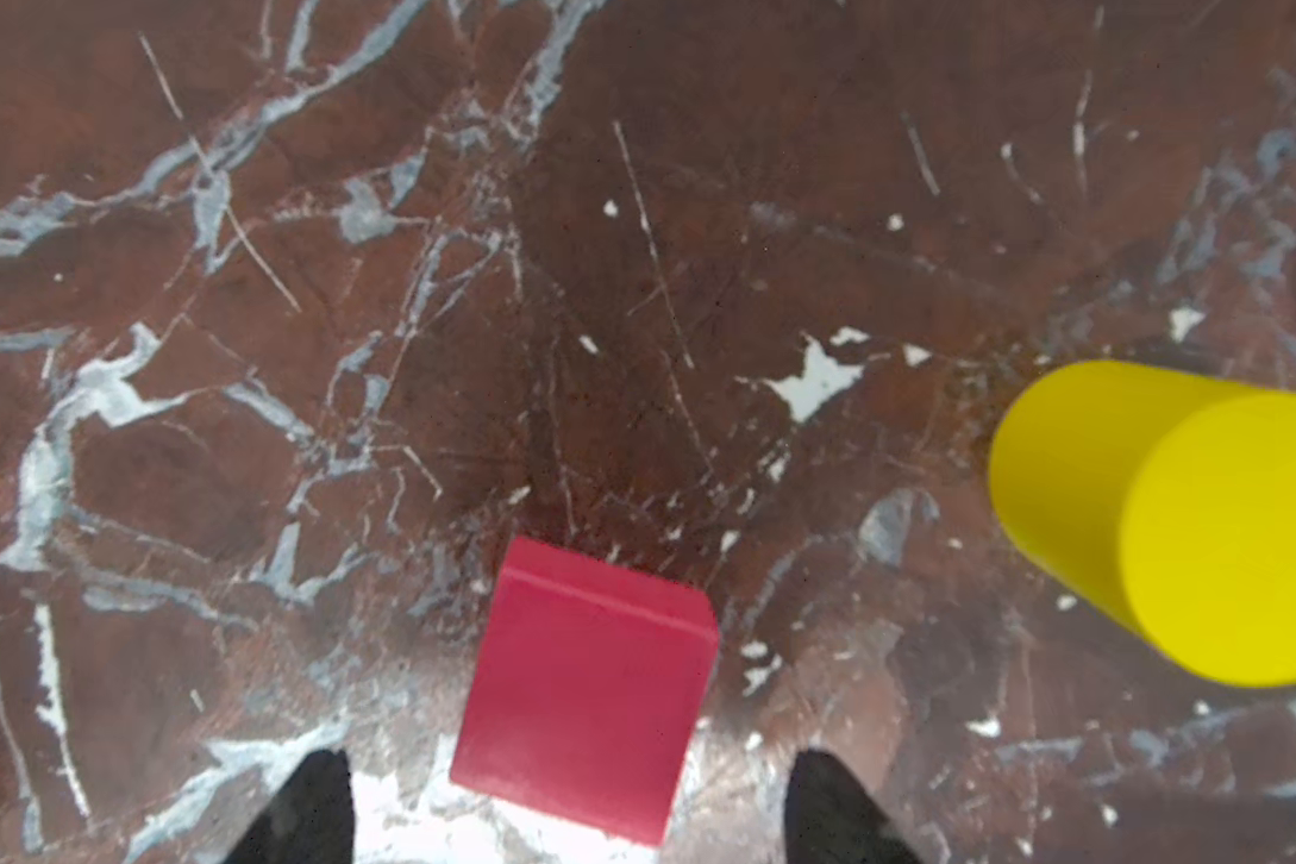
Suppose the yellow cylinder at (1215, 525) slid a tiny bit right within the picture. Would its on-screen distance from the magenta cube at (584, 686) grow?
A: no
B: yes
B: yes
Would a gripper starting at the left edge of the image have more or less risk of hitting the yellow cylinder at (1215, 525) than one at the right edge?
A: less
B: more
A: less
